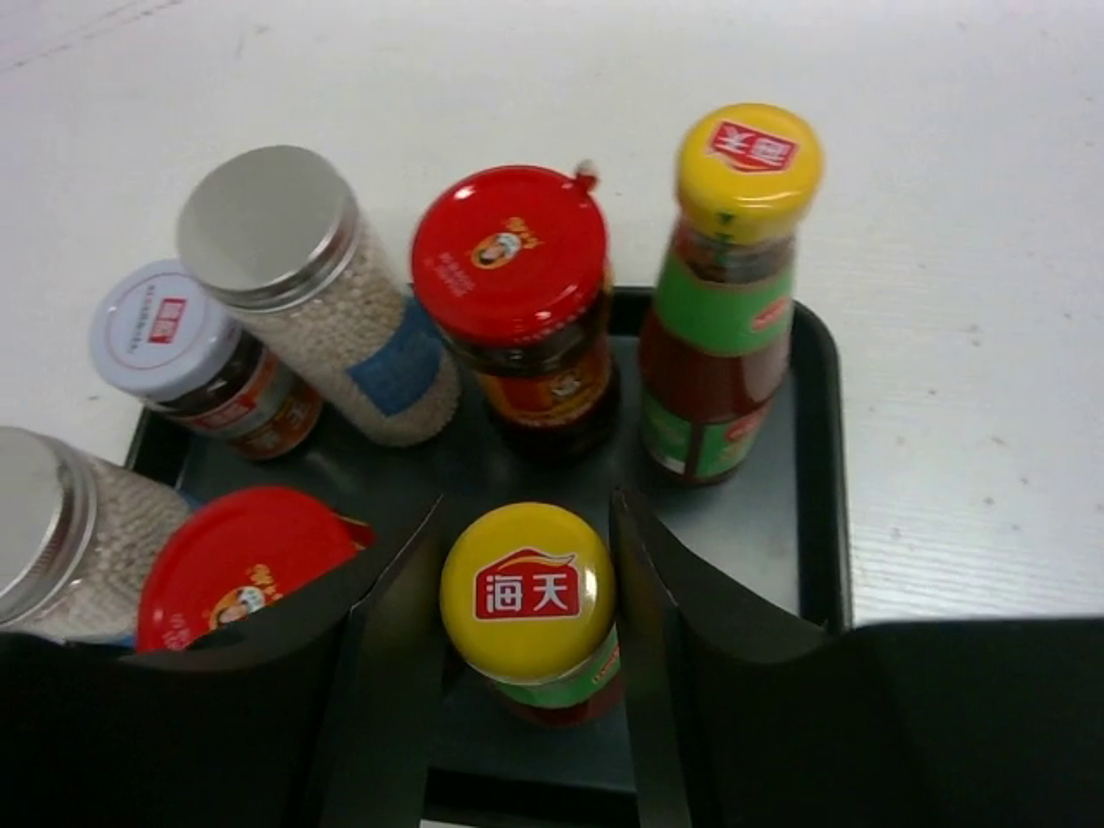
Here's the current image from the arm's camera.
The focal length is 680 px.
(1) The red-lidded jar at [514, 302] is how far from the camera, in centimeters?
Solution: approximately 21.1 cm
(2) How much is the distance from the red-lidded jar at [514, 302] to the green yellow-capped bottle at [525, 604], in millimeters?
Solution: approximately 118 mm
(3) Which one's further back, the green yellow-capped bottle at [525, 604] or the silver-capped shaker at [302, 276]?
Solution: the silver-capped shaker
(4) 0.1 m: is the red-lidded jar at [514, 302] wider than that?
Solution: no
